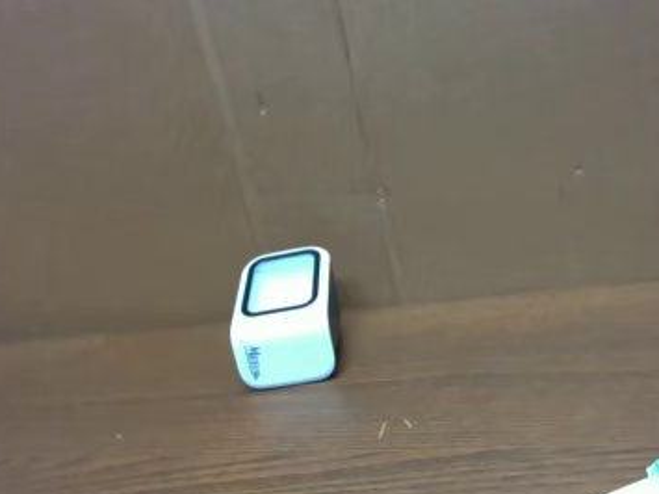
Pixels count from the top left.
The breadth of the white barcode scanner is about 9.5 cm.
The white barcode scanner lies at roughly 51.8 cm from the camera.
